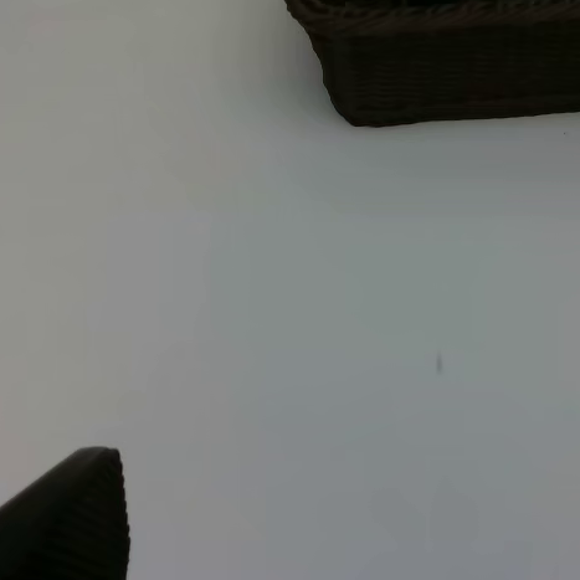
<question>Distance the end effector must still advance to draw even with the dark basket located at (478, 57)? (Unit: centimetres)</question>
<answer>38.2 centimetres</answer>
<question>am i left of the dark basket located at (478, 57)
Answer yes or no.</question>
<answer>yes</answer>
